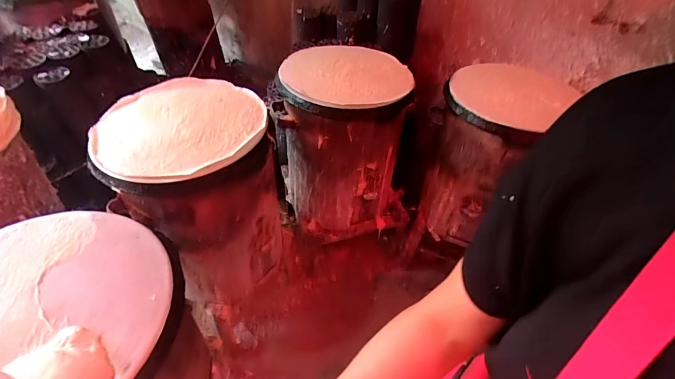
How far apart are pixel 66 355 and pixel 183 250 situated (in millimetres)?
436

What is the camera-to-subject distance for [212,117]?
2.686 ft

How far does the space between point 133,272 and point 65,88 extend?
0.979m

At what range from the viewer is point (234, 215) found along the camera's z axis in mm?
822

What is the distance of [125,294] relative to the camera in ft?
1.729

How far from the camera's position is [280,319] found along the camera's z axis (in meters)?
1.355

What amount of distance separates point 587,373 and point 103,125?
93.6 centimetres

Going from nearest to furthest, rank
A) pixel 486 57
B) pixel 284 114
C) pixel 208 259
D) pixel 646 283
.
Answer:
1. pixel 646 283
2. pixel 208 259
3. pixel 284 114
4. pixel 486 57

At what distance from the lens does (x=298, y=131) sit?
3.371 feet

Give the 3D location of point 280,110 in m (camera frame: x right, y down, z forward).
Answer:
(-0.171, -0.238, 1.074)

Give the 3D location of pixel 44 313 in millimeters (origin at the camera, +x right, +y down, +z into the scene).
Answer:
(-405, 171, 493)

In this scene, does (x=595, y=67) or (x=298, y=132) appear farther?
(x=595, y=67)

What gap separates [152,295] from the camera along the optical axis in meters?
0.530

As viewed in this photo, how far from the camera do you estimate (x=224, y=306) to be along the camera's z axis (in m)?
1.052

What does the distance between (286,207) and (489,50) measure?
1.196 meters

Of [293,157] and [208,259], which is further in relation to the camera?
[293,157]

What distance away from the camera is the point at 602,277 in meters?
0.193

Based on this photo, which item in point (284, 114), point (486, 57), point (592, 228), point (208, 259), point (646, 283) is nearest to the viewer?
point (646, 283)

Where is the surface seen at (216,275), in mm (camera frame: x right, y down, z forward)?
(-323, 230, 954)

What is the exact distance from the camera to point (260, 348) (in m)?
1.268

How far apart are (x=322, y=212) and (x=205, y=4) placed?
1.552 meters

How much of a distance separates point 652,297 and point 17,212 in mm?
1100
